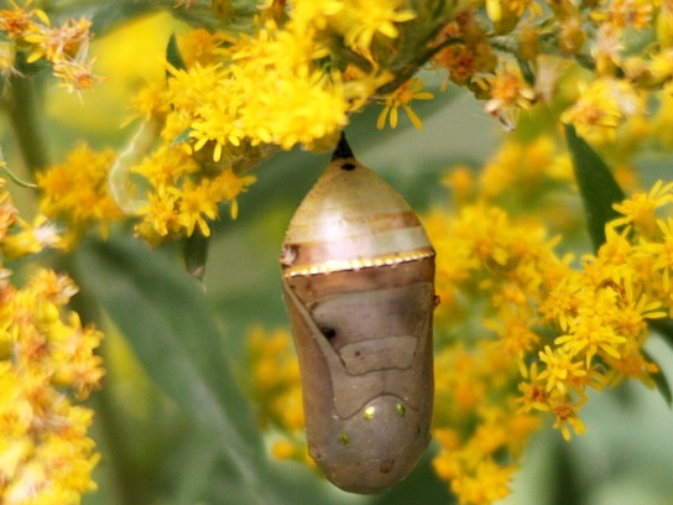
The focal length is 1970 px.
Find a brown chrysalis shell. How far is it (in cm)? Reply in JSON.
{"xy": [360, 324], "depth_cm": 15.6}
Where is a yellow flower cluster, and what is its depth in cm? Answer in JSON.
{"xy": [656, 227], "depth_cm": 15.8}
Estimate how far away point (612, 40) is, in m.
0.155
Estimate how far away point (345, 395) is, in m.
0.158
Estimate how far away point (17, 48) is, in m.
0.153
